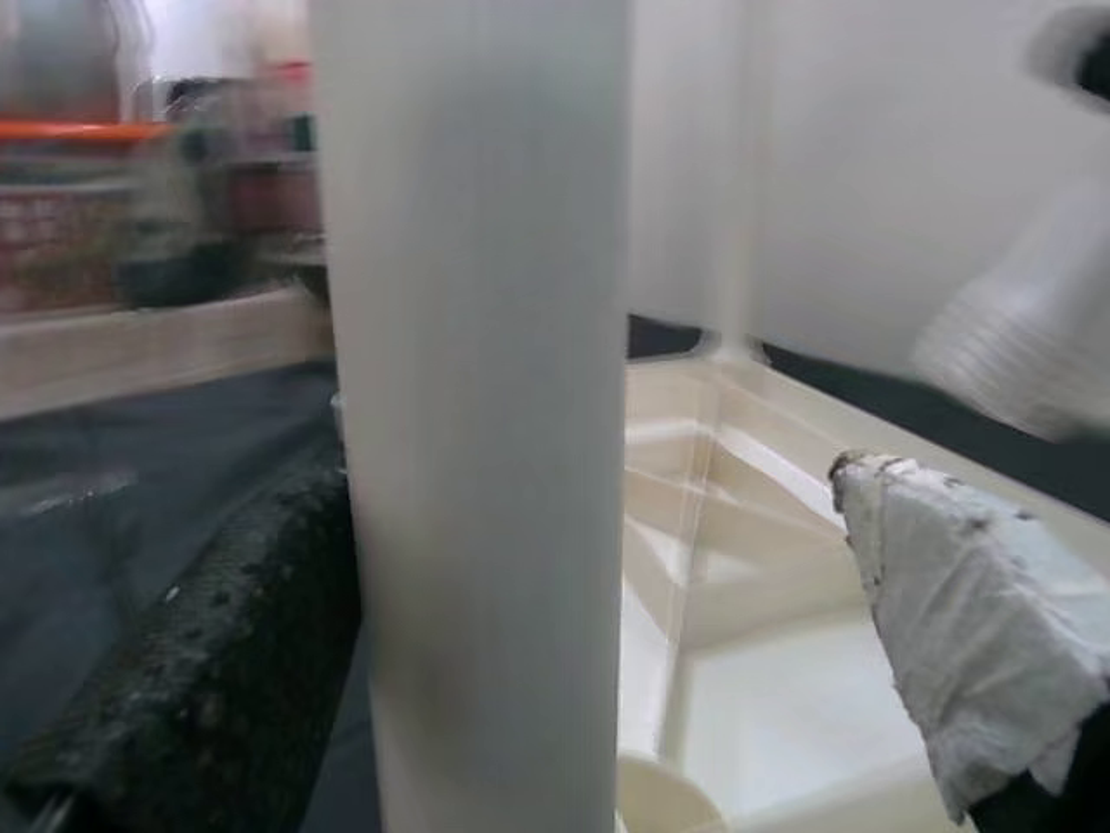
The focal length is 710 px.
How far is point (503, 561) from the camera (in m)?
0.077
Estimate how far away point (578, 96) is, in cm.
6.9
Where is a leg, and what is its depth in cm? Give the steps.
Position in the image: (488, 436)
Edges: (346, 416), (623, 416)
Apparent size = 623 - 346 = 277 px
True size ≈ 3.1 cm
Distance from the camera = focal length * true size / apparent size = 710 * 3.1 / 277 = 7.9 cm
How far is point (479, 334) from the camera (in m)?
0.071
